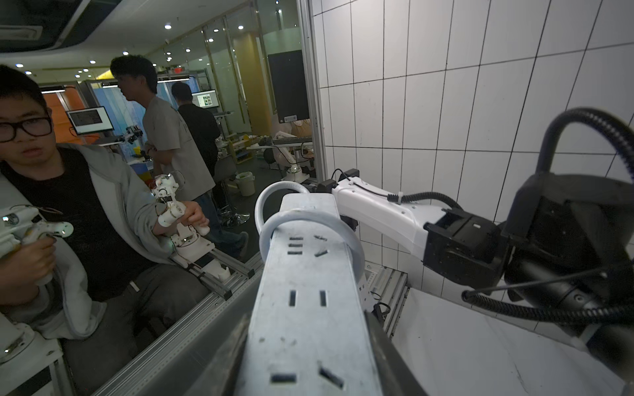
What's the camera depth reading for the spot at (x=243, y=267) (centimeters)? approximately 88.5 cm
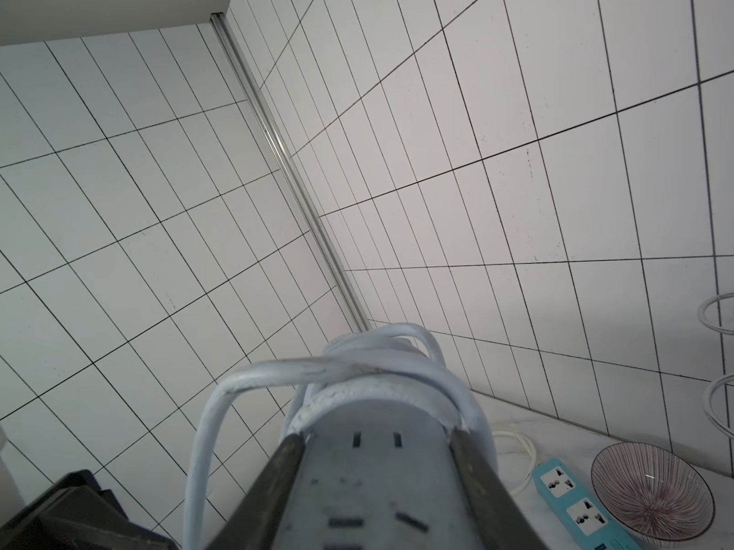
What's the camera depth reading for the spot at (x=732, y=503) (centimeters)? approximately 36.2 cm
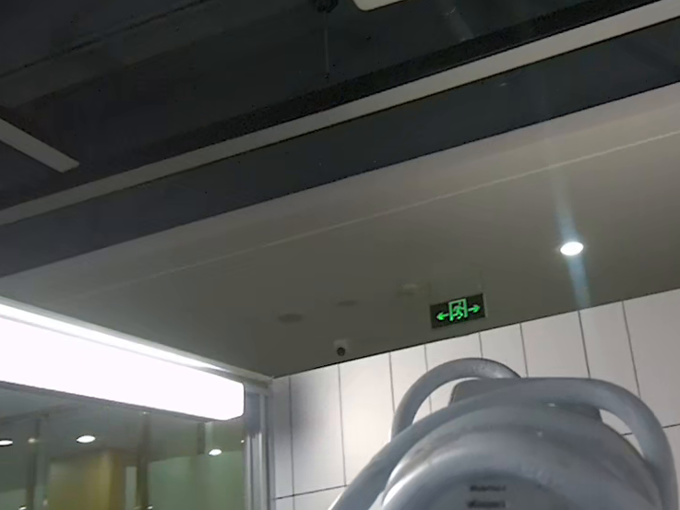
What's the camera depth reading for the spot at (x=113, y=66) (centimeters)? approximately 253.3 cm
